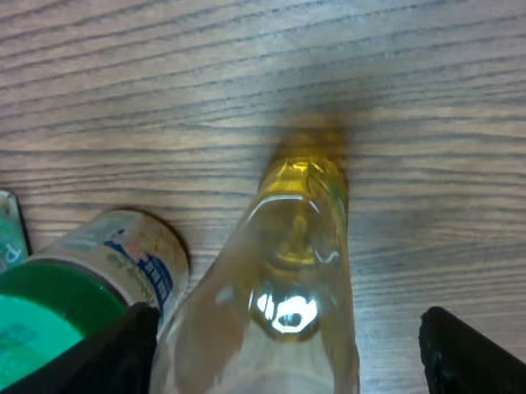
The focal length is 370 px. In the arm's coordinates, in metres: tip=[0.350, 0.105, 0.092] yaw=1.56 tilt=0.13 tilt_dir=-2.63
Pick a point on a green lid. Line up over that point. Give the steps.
Green lid: at (45, 304)
Going straight down, the gripper lands at: (311, 197)
Offset right in the image ≈ -0.090 m
Offset up in the image ≈ -0.015 m
Image right, in the arm's axes = (cos(yaw), sin(yaw)) = (cos(1.56), sin(1.56)) = (0.011, 1.000)
Image up, in the arm's axes = (-sin(yaw), cos(yaw)) = (-1.000, 0.011)
Move = offset right × image right + offset up × image up = -0.090 × (0.011, 1.000) + (-0.015) × (-1.000, 0.011) = (0.014, -0.090) m
Goal = tip + move = (0.350, 0.105) + (0.014, -0.090) = (0.364, 0.015) m
Distance to move = √(0.014² + (-0.090)²) = 0.091 m
Lined up to begin with (within 0.02 m)? 0.091 ≥ 0.02, so no
